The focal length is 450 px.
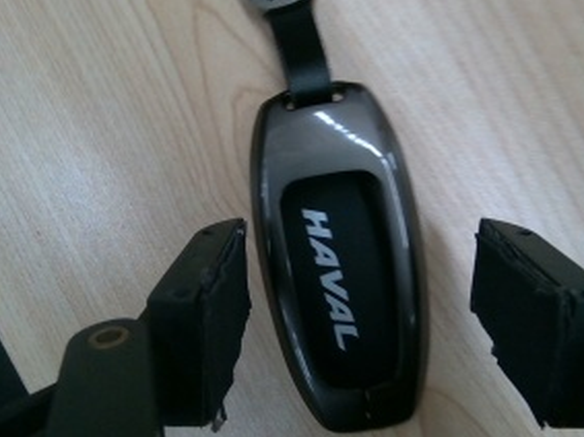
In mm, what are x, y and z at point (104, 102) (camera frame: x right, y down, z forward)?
(-54, -34, 135)

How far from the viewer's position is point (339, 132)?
109 mm

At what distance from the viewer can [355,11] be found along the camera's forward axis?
0.126 meters

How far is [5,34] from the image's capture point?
0.455 ft

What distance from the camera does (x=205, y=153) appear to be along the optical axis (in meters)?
0.132

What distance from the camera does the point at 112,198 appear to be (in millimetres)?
135

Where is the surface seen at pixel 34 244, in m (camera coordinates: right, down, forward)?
(-0.076, 0.008, 0.138)

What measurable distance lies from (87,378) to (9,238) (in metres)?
0.099

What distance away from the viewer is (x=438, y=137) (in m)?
0.124

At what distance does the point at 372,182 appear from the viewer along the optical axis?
10.8cm

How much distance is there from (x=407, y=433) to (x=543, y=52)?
114 millimetres

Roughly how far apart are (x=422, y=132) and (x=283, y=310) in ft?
0.203

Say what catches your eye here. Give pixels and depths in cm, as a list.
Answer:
- dark glossy key fob (337, 279): 11.1 cm

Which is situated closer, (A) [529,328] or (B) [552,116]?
(A) [529,328]

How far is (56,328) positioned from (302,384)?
0.076m

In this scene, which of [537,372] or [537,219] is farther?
[537,219]

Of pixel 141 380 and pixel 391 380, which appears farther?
pixel 391 380

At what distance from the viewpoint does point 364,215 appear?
0.356ft
